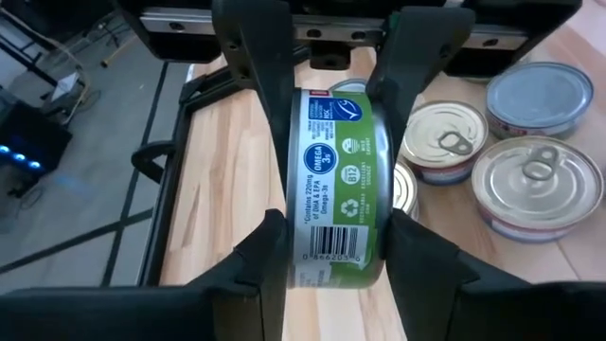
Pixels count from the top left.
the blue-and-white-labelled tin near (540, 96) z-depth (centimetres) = 29.6
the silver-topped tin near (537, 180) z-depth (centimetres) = 24.8
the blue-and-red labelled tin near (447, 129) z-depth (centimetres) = 30.8
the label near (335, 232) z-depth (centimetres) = 9.9
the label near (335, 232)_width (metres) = 0.026
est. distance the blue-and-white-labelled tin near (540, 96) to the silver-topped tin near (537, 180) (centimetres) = 10.2
